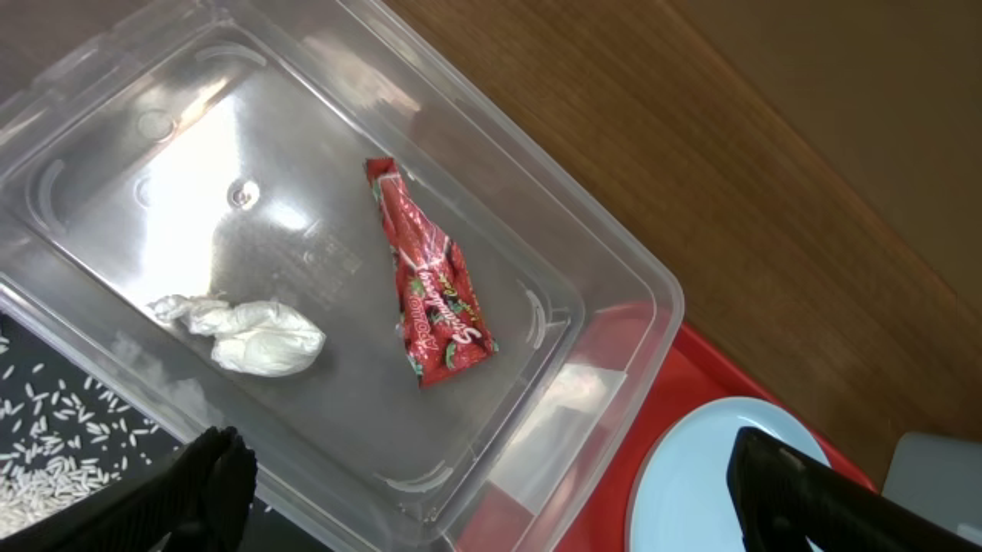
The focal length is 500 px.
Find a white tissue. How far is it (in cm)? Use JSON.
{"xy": [267, 339], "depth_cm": 24.7}
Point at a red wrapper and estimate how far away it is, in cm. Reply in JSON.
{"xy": [448, 338], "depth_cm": 29.6}
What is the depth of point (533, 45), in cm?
37.2
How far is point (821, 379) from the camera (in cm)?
40.7
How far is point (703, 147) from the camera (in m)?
0.409
